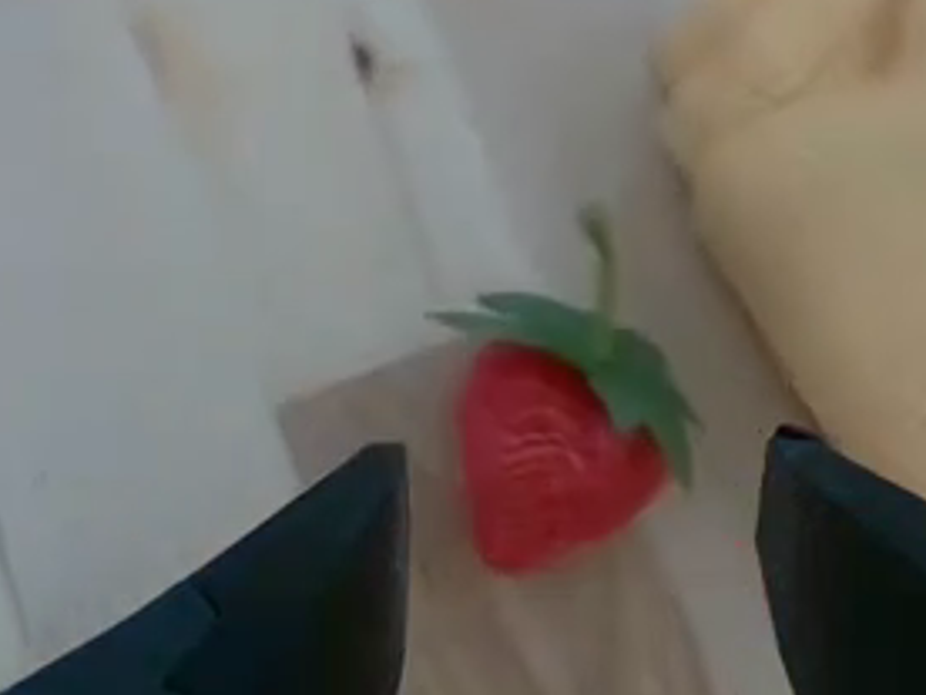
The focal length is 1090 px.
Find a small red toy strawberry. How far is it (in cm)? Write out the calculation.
Pixel: (575, 418)
Edge pixels: (456, 438), (655, 347)
Span in pixels = sqrt((655 - 456)^2 + (438 - 347)^2) = 219 px
Actual span ≈ 3.0 cm
Distance from the camera = focal length * actual span / span in pixels = 1090 * 3.0 / 219 = 14.9 cm
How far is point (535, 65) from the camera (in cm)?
18.4
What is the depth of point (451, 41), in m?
0.184
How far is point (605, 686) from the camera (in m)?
0.160
